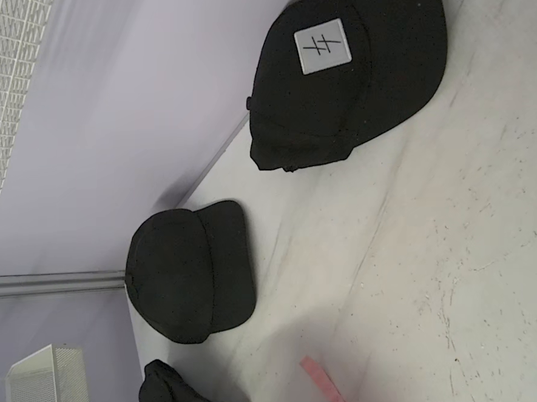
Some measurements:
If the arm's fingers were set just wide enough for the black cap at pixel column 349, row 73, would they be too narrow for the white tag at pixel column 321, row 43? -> no
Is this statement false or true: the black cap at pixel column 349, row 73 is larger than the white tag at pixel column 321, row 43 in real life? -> true
